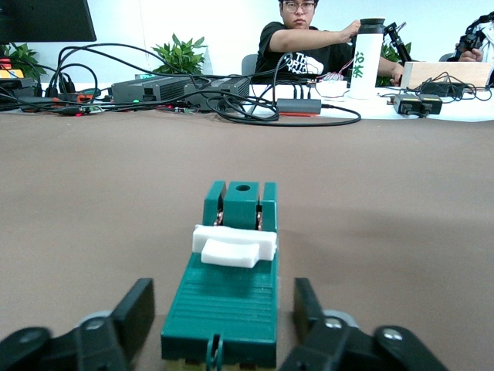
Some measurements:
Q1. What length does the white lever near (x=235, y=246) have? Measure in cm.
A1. My estimate is 4.0 centimetres.

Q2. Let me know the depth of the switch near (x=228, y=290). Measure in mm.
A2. I'd estimate 131 millimetres.

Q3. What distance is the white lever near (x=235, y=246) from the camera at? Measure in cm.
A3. Approximately 13.9 centimetres.

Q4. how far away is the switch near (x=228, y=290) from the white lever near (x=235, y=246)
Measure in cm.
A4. The distance is about 2.0 centimetres.

